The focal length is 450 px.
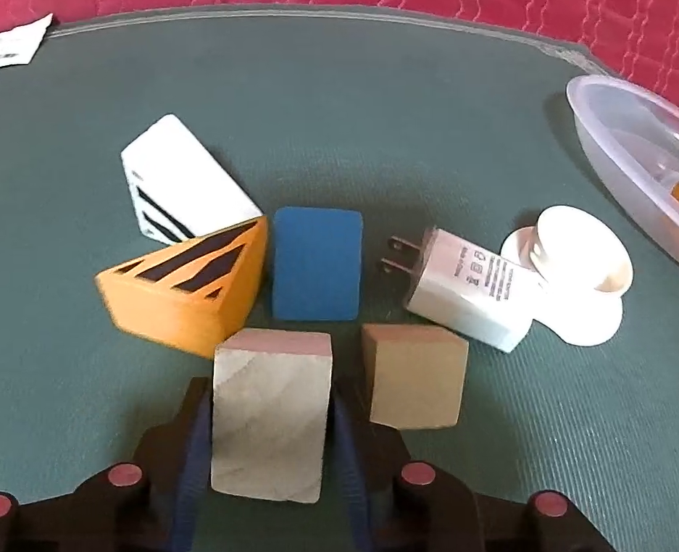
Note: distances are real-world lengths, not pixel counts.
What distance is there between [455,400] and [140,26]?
39.4 centimetres

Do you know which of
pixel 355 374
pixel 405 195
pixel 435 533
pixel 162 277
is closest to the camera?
pixel 435 533

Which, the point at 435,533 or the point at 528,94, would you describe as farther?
the point at 528,94

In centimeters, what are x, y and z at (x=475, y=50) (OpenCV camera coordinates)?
(13.3, -20.8, 36.9)

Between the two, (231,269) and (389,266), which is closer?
(231,269)

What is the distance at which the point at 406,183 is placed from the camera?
0.701 ft

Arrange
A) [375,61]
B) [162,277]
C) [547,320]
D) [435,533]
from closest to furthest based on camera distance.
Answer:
[435,533], [162,277], [547,320], [375,61]

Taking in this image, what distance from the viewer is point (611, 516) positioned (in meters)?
0.117

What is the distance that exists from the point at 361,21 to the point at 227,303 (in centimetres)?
36.1

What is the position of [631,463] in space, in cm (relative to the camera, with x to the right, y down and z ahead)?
(11.2, 6.9, 13.0)

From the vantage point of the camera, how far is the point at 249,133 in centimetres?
22.6

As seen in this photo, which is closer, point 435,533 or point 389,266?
point 435,533

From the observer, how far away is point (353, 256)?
5.86 inches

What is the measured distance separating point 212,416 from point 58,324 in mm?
75

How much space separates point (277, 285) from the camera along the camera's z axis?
149mm

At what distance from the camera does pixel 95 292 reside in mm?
148

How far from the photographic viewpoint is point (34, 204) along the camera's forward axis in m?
0.173

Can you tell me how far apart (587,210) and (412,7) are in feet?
1.100

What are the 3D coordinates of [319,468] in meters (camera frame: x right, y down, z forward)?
(-0.004, 0.050, 0.109)

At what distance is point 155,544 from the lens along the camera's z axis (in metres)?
0.060

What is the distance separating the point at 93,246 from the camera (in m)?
0.162

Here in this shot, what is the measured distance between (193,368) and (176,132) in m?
0.087

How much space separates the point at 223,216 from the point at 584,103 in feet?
0.782
